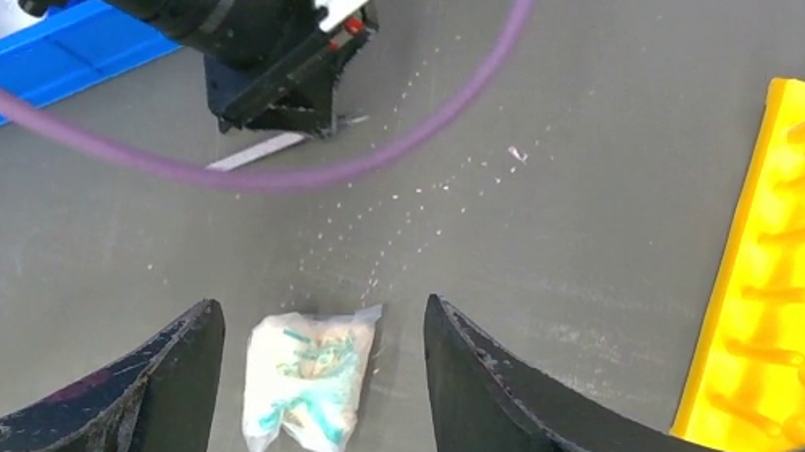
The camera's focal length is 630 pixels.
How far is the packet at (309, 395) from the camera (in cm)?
37.6
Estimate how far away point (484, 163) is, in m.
0.407
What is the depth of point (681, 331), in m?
0.375
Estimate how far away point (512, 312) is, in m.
0.393
